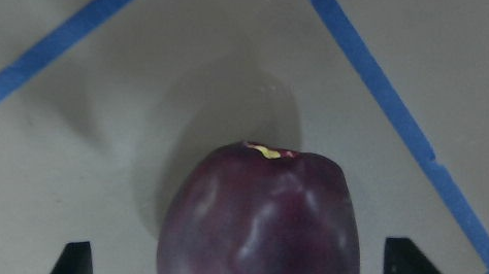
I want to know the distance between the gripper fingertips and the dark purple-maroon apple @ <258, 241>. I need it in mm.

The separation between the fingertips and the dark purple-maroon apple @ <258, 241> measures 9 mm.

